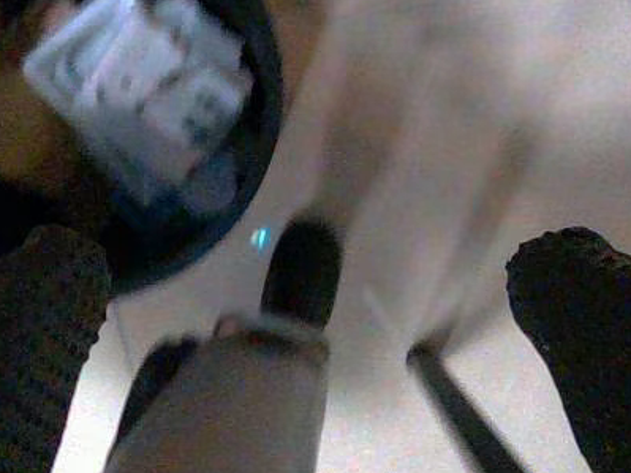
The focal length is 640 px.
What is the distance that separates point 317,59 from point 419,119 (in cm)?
11.3

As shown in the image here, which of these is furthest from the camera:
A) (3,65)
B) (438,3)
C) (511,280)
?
(438,3)

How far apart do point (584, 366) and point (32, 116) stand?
1.579 feet

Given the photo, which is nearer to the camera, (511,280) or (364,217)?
(511,280)

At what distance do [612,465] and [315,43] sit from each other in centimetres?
56.2

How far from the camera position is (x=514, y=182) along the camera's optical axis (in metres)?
0.61

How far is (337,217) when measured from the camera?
2.035 feet

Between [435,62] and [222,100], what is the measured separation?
0.23 m

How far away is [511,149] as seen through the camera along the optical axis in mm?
612

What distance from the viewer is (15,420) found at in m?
0.07

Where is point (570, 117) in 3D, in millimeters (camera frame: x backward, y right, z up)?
(-609, 237, 111)

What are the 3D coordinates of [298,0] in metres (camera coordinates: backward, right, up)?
(-0.596, -0.017, 0.224)

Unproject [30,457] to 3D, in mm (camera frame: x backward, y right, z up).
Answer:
(-73, -33, -25)

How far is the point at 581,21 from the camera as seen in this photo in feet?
1.96

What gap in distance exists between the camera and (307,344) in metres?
0.36

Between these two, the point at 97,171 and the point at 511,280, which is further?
the point at 97,171

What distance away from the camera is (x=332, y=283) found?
62.3 cm

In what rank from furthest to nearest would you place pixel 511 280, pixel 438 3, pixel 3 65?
1. pixel 438 3
2. pixel 3 65
3. pixel 511 280

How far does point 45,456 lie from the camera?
0.08 meters

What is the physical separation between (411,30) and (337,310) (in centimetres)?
27.7

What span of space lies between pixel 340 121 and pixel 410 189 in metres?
0.09

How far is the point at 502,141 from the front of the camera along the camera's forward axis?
2.006 feet
